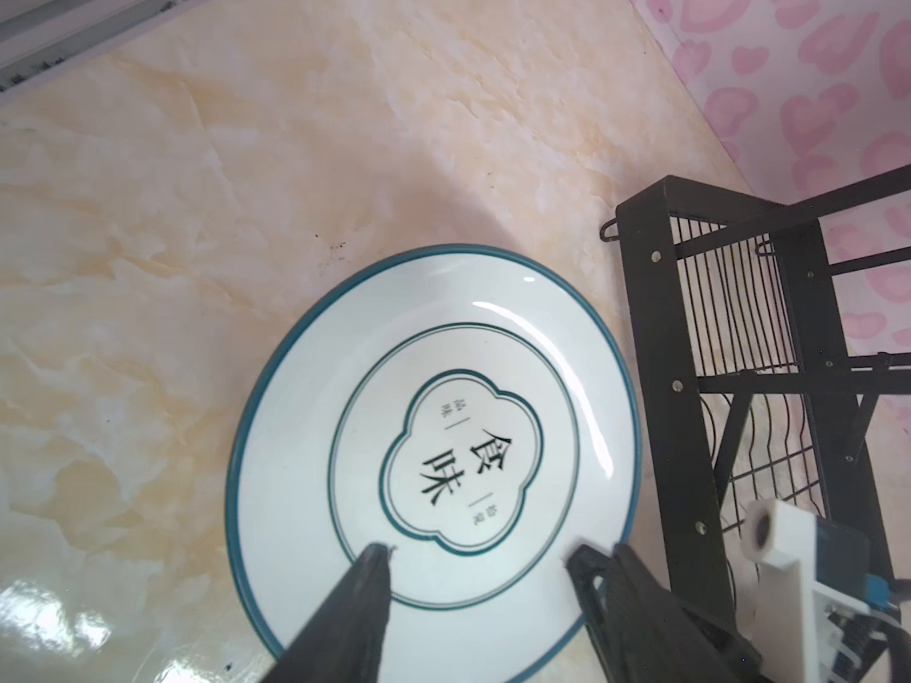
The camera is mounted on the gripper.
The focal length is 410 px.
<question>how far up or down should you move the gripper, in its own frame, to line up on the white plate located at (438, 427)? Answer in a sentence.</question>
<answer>In the gripper's frame, the vertical correction needed to align with the white plate located at (438, 427) is 44 millimetres down.</answer>
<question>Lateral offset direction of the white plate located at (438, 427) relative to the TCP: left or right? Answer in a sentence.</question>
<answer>Horizontally, the white plate located at (438, 427) is offset from the gripper to the left.</answer>
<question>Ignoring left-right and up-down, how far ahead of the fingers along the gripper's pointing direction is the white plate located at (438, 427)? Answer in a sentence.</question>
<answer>Depth-wise, along the approach, the white plate located at (438, 427) lies in front of the fingers by 102 millimetres.</answer>
